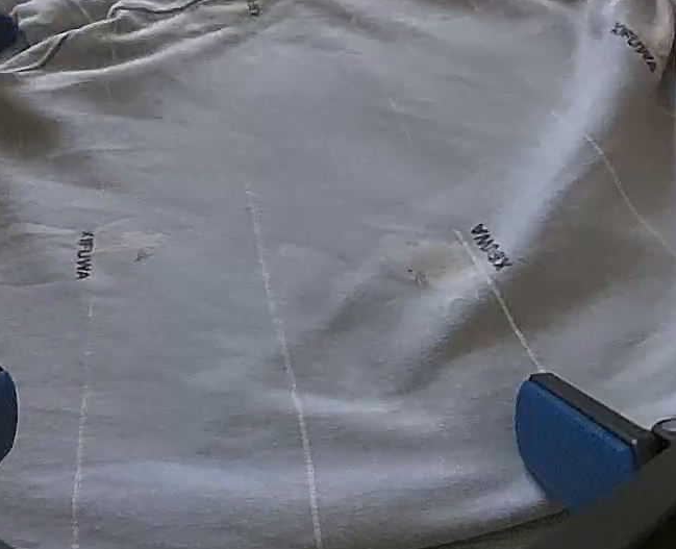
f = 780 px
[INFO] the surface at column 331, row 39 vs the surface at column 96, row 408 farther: surface at column 331, row 39
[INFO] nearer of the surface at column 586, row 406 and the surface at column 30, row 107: surface at column 586, row 406
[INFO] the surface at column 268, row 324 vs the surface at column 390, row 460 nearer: surface at column 390, row 460
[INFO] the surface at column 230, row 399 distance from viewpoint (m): 0.172
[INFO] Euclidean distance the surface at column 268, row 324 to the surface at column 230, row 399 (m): 0.022
